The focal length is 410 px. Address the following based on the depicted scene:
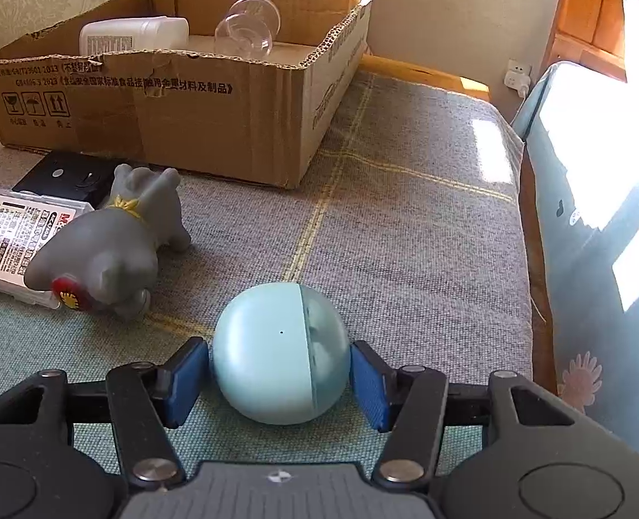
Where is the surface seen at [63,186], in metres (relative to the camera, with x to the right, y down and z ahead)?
(-0.153, -0.044, 0.214)

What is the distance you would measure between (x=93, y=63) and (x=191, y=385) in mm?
187

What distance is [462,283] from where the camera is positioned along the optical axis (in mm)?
204

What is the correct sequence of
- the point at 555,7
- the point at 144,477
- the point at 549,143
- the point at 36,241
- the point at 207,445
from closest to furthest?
1. the point at 144,477
2. the point at 207,445
3. the point at 36,241
4. the point at 549,143
5. the point at 555,7

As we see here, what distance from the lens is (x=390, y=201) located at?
0.243 meters

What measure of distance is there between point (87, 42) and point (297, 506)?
380 millimetres

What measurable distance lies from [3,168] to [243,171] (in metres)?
0.190

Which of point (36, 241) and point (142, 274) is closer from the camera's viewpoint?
point (142, 274)

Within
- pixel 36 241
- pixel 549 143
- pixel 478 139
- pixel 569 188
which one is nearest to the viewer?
pixel 36 241

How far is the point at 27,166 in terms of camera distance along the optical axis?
9.51 inches

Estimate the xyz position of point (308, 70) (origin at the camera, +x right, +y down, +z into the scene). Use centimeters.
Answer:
(-0.4, -8.9, 18.4)

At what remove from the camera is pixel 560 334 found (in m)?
0.668

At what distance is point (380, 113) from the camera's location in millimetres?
322

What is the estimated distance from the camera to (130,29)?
0.281 m

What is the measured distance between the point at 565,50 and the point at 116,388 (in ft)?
4.364

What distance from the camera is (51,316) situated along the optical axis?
0.541 ft

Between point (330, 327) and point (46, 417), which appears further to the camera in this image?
point (330, 327)

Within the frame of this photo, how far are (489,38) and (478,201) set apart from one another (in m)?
1.250

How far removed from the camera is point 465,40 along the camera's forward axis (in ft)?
3.944

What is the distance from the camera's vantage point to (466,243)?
22.4 centimetres

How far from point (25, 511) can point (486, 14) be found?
1490 millimetres

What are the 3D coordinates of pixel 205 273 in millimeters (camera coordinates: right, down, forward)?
(-54, 7, 193)
